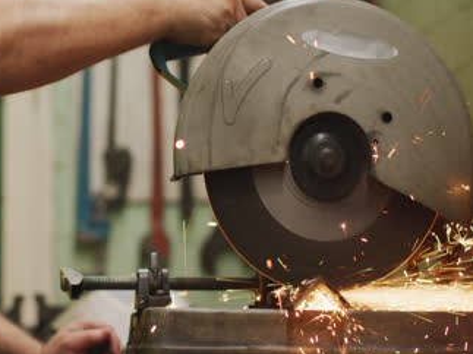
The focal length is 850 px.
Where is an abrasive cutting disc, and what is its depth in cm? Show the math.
Position in the image: (314, 227)
Endpoints: (214, 209), (419, 245)
Apparent size = √((419 − 214)² + (245 − 209)²) = 208 px
Actual size ≈ 30.0 cm
Distance = focal length × actual size / apparent size = 850 × 30.0 / 208 = 122.6 cm
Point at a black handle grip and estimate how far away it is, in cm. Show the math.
Position in the image: (169, 54)
Endpoints: (153, 65), (205, 49)
Apparent size = √((205 − 153)² + (65 − 49)²) = 54 px
Actual size ≈ 8.5 cm
Distance = focal length × actual size / apparent size = 850 × 8.5 / 54 = 133.8 cm
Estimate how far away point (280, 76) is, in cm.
120.8
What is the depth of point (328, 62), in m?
1.211
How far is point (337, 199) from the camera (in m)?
1.216
